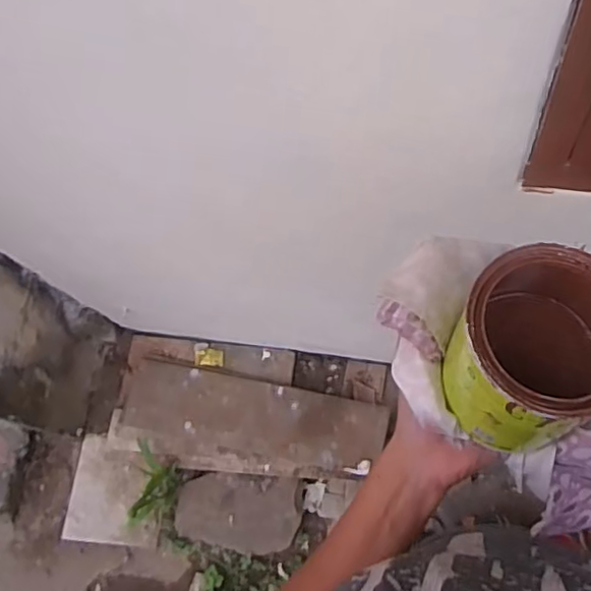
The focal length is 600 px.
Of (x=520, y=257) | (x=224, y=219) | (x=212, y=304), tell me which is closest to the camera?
(x=520, y=257)

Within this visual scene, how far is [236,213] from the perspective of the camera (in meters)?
1.26

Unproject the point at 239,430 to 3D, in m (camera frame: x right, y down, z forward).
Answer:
(-0.112, 0.298, 1.415)

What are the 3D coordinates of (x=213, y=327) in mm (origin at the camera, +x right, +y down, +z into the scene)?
(-177, 66, 1451)

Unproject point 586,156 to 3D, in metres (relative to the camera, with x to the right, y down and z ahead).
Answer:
(0.277, -0.133, 0.527)

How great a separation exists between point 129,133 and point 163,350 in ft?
1.94

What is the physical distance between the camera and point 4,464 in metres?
1.56

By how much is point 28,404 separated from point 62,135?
0.57 m

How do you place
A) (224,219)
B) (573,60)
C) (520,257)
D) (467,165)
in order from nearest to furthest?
(520,257)
(573,60)
(467,165)
(224,219)

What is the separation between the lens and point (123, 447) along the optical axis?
4.967 ft

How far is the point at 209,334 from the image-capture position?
57.64 inches

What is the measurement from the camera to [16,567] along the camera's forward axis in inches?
59.94

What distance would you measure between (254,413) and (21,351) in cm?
48.6

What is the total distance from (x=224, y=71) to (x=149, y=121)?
0.550ft

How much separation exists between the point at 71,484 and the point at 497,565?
1.39m

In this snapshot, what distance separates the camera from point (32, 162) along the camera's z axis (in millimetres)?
1091

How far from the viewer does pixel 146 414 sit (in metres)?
1.50

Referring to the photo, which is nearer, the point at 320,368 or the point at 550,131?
the point at 550,131

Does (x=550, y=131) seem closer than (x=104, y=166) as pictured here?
Yes

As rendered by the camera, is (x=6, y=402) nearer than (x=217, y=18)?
No

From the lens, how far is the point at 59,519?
1.53m

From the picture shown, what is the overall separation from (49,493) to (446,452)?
134.9 cm

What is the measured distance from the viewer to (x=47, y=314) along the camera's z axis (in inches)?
53.28
